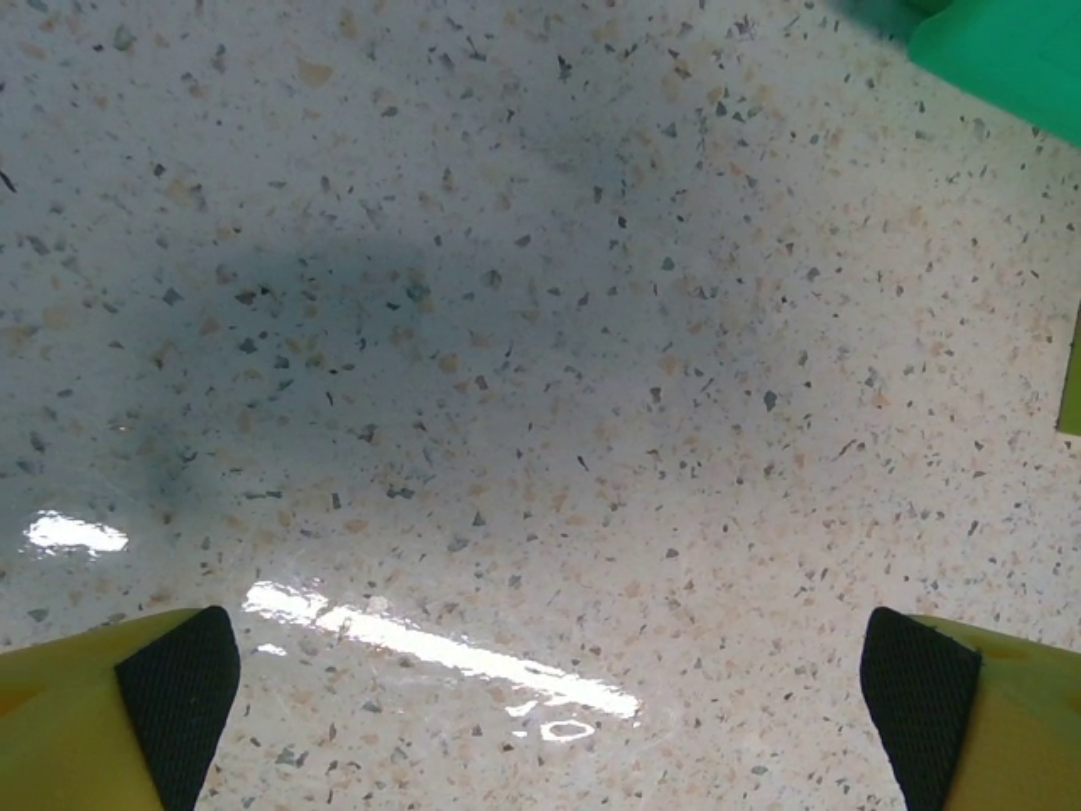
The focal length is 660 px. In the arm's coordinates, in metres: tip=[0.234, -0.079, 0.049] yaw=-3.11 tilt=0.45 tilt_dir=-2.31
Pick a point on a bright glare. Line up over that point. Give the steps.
Bright glare: at (54, 531)
Spot straight below the gripper: (486, 547)
Offset right in the image ≈ -0.074 m
Offset up in the image ≈ 0.010 m
Image right, in the arm's axes = (cos(yaw), sin(yaw)) = (cos(-3.11), sin(-3.11)) = (-1.000, -0.032)
Image up, in the arm's axes = (-sin(yaw), cos(yaw)) = (0.032, -1.000)
Move = offset right × image right + offset up × image up = -0.074 × (-1.000, -0.032) + 0.010 × (0.032, -1.000) = (0.074, -0.008) m
New position = tip + move = (0.234, -0.079) + (0.074, -0.008) = (0.308, -0.087) m
Distance to move = √(0.074² + (-0.008)²) = 0.074 m
Lined up to begin with (within 0.02 m)? 0.074 ≥ 0.02, so no
